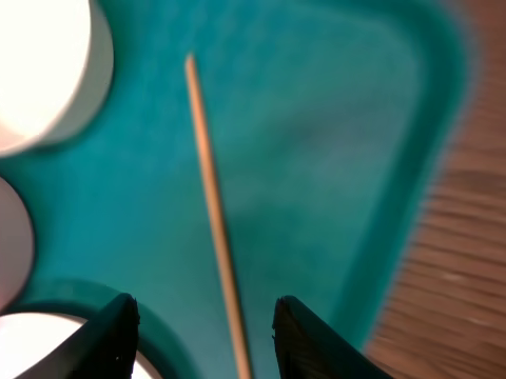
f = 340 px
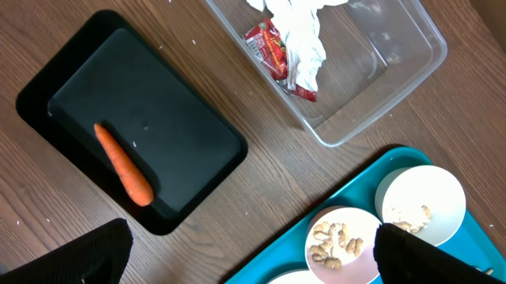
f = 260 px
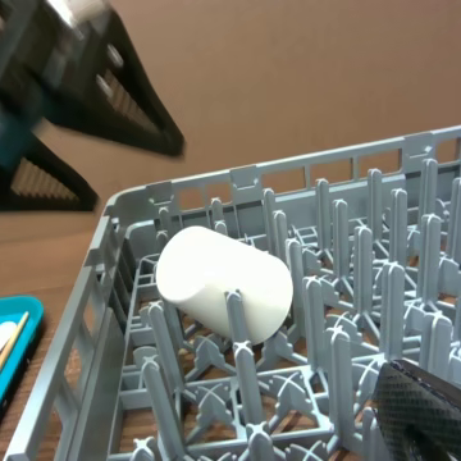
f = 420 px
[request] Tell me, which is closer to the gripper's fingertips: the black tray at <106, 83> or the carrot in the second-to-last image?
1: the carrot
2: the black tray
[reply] 1
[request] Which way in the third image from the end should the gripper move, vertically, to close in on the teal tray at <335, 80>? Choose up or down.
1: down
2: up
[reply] 2
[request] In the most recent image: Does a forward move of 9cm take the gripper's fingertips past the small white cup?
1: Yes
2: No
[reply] 2
